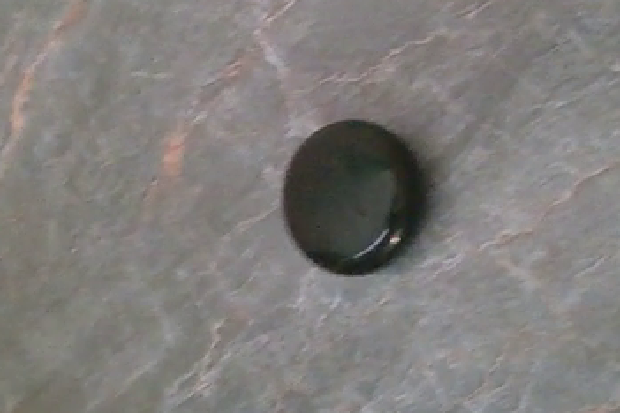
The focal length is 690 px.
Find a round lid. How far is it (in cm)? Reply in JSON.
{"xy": [355, 180], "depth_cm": 21.1}
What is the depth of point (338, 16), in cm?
24.1
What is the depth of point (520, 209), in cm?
20.3
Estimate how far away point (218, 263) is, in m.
0.264
